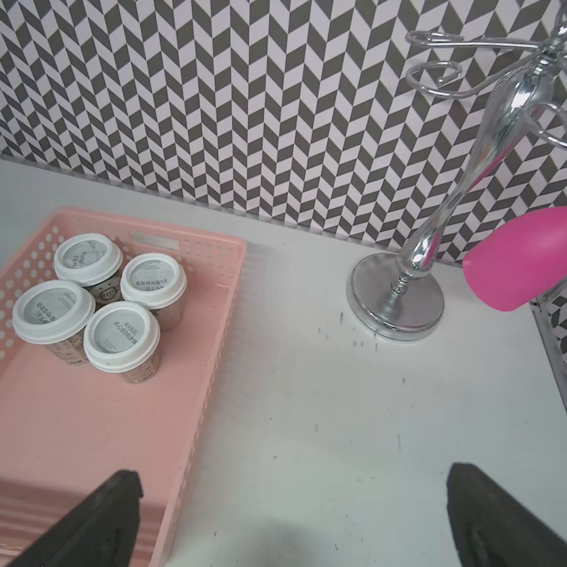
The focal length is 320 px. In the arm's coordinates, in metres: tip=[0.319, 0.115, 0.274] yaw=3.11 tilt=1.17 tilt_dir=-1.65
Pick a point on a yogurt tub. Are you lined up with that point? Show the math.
Yogurt tub: pixel (50, 313)
Going straight down, the gripper lands at: (245, 549)
Offset right in the image ≈ -0.221 m
Offset up in the image ≈ 0.179 m
Image right, in the arm's axes = (cos(yaw), sin(yaw)) = (cos(3.11), sin(3.11)) = (-1.000, 0.032)
Image up, in the arm's axes = (-sin(yaw), cos(yaw)) = (-0.032, -1.000)
Move = offset right × image right + offset up × image up = -0.221 × (-1.000, 0.032) + 0.179 × (-0.032, -1.000) = (0.215, -0.186) m
Goal = tip + move = (0.319, 0.115) + (0.215, -0.186) = (0.534, -0.071) m
Distance to move = √(0.215² + (-0.186)²) = 0.284 m
Lined up (within 0.02 m)? 0.284 ≥ 0.02, so no
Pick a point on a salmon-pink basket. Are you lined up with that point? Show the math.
Salmon-pink basket: pixel (0, 432)
Going straight down, the gripper lands at: (245, 549)
Offset right in the image ≈ -0.259 m
Offset up in the image ≈ 0.087 m
Image right, in the arm's axes = (cos(yaw), sin(yaw)) = (cos(3.11), sin(3.11)) = (-1.000, 0.032)
Image up, in the arm's axes = (-sin(yaw), cos(yaw)) = (-0.032, -1.000)
Move = offset right × image right + offset up × image up = -0.259 × (-1.000, 0.032) + 0.087 × (-0.032, -1.000) = (0.256, -0.095) m
Goal = tip + move = (0.319, 0.115) + (0.256, -0.095) = (0.575, 0.020) m
Distance to move = √(0.256² + (-0.095)²) = 0.273 m
Lined up (within 0.02 m)? 0.273 ≥ 0.02, so no
